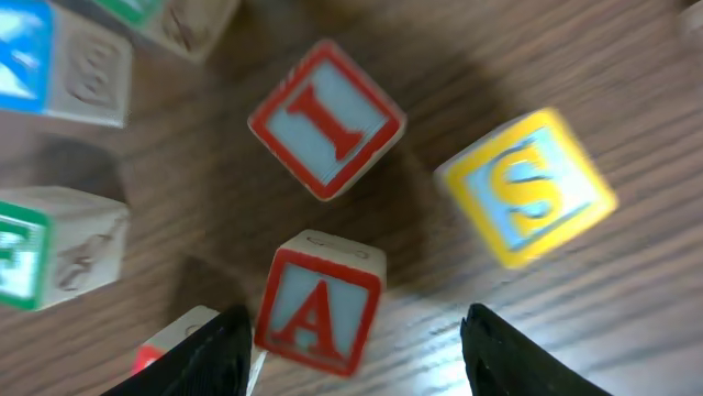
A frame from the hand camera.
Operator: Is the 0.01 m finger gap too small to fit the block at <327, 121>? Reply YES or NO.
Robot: YES
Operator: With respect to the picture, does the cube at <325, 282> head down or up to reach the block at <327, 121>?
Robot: up
